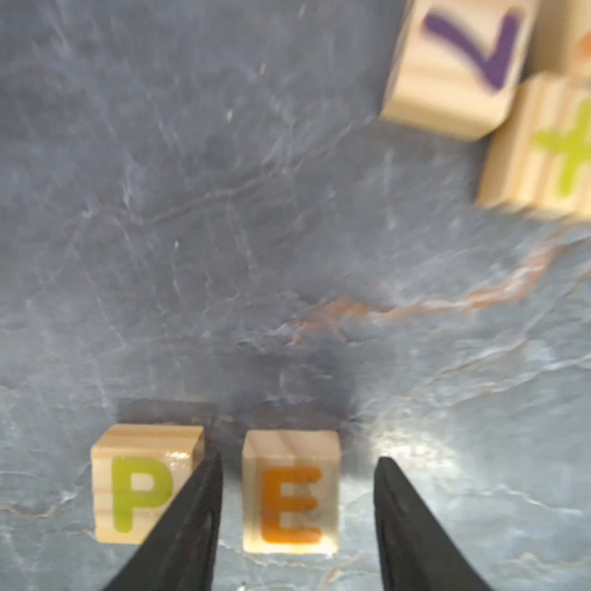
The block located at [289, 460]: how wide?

0.028 m

